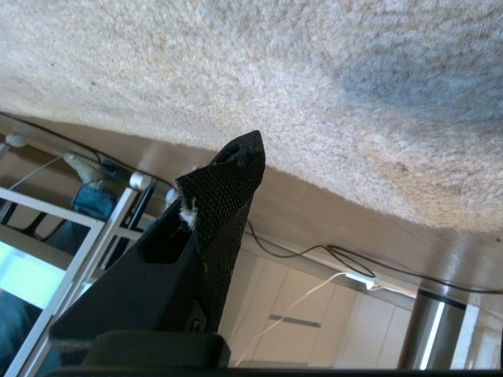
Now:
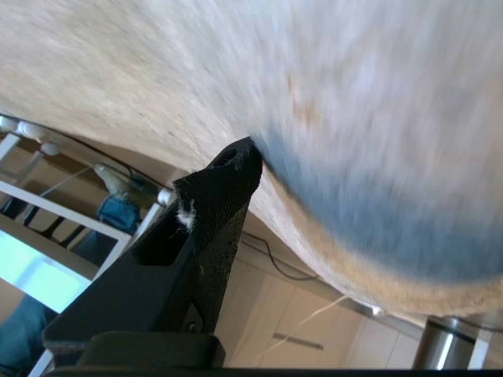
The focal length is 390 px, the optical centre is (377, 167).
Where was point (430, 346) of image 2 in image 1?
[422, 316]
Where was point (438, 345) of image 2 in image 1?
[429, 315]
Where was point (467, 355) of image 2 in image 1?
[458, 322]
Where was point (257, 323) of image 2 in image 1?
[251, 306]
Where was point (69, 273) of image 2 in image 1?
[44, 265]
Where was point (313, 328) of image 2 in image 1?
[308, 307]
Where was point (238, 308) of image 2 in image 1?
[231, 292]
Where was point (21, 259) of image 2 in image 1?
out of view
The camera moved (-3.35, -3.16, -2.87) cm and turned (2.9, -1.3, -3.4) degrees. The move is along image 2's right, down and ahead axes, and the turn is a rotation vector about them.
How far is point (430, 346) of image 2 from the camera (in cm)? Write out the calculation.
Match in image 1: (422, 316)
Lens distortion: small
With the camera's turn undone = (422, 316) rotated by (-2.9, 1.3, 3.4) degrees = (422, 342)
Parallax in x = 422 - 430 = -8 px, too small to triangulate
Depth: about 138.9 cm
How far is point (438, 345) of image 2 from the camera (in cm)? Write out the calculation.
Match in image 1: (429, 315)
Lens distortion: small
With the camera's turn undone = (429, 315) rotated by (-2.9, 1.3, 3.4) degrees = (430, 342)
Parallax in x = 430 - 438 = -8 px, too small to triangulate
Depth: about 137.6 cm
